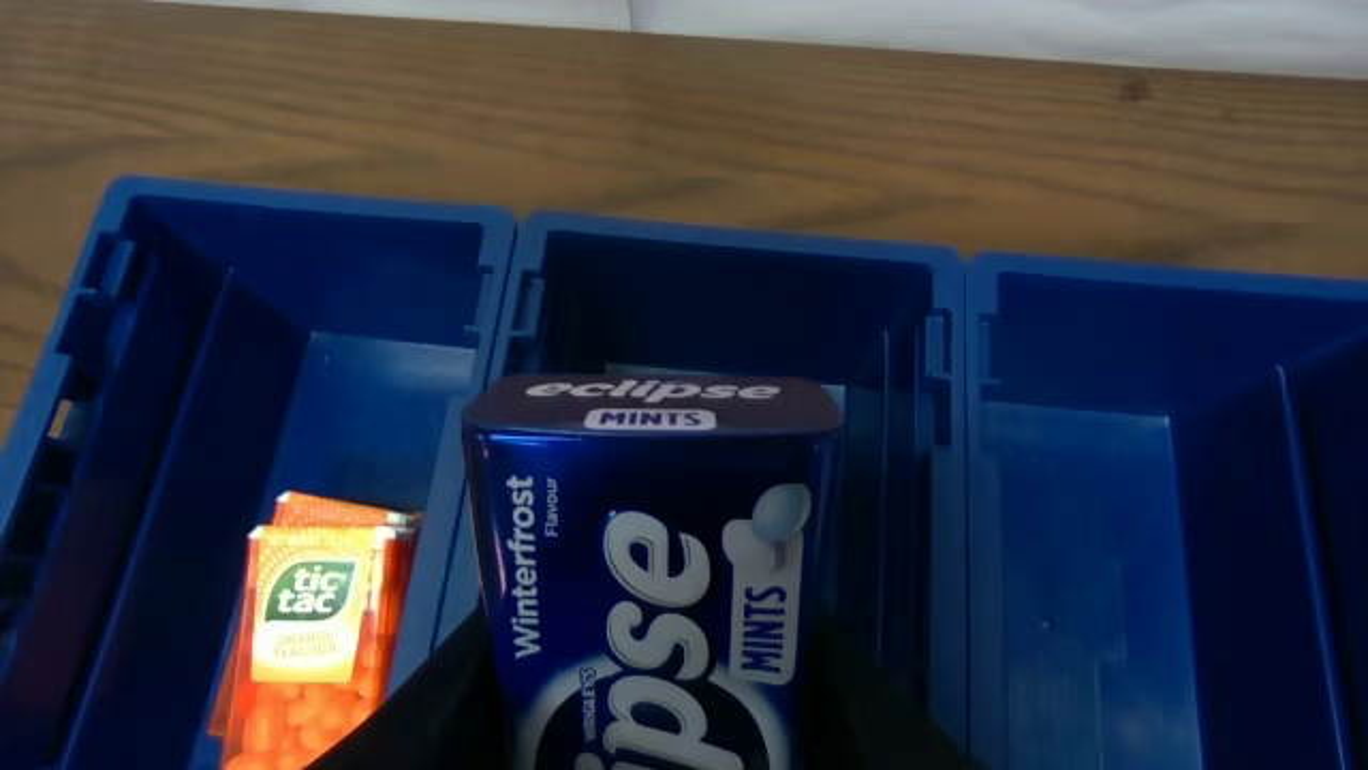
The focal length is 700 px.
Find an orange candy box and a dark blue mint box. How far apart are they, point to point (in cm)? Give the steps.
Orange candy box: at (321, 621), depth ≈ 16.7 cm
Dark blue mint box: at (650, 567), depth ≈ 6.7 cm
Difference in the image plane ≈ 9.1 cm
Depth difference = 16.7 - 6.7 = 10.0 cm
Distance = √(difference in the image plane² + depth difference²) = √(9.1² + 10.0²) = 13.5 cm
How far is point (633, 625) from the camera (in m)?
0.069
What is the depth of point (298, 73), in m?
0.279
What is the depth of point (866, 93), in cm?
26.7
